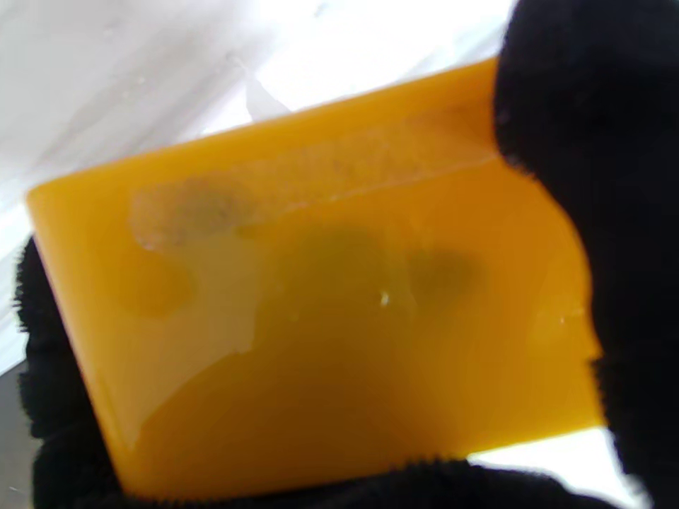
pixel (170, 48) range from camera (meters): 0.17
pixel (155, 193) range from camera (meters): 0.06
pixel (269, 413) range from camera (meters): 0.07
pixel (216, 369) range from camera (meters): 0.07
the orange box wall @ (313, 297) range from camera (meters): 0.07
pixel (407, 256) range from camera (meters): 0.07
